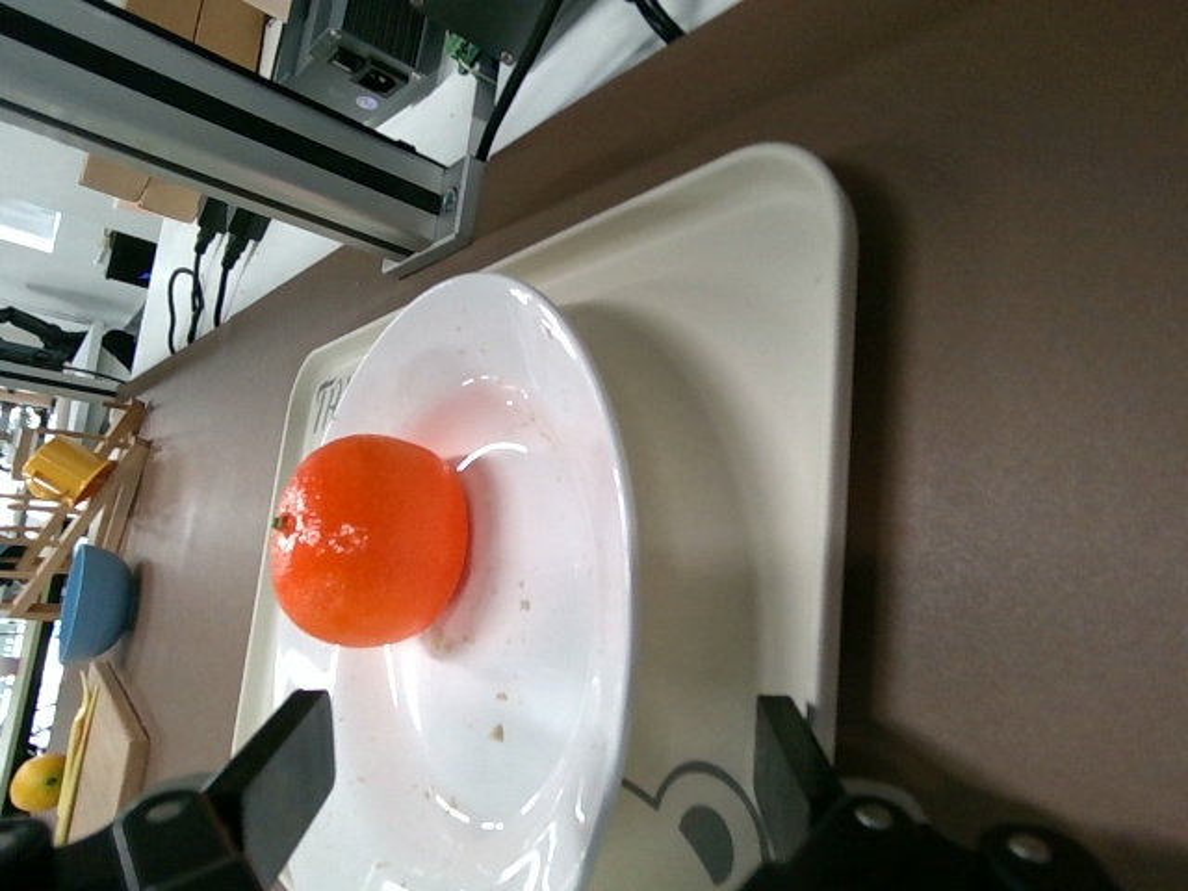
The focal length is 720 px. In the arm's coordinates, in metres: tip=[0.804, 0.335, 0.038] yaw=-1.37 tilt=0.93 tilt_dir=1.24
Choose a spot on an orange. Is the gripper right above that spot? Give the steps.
Orange: at (368, 539)
Where the gripper would land: (656, 703)
Gap right in the image ≈ -0.081 m
Gap up in the image ≈ 0.050 m
Image right, in the arm's axes = (cos(yaw), sin(yaw)) = (cos(-1.37), sin(-1.37)) = (0.199, -0.980)
Image up, in the arm's axes = (-sin(yaw), cos(yaw)) = (0.980, 0.199)
Move = gap right * image right + gap up * image up = -0.081 * (0.199, -0.980) + 0.050 * (0.980, 0.199) = (0.033, 0.089) m
Goal = tip + move = (0.804, 0.335) + (0.033, 0.089) = (0.837, 0.424) m
Length of the move = sqrt(0.033^2 + 0.089^2) = 0.095 m
Lined up (within 0.02 m)? 0.095 >= 0.02, so no
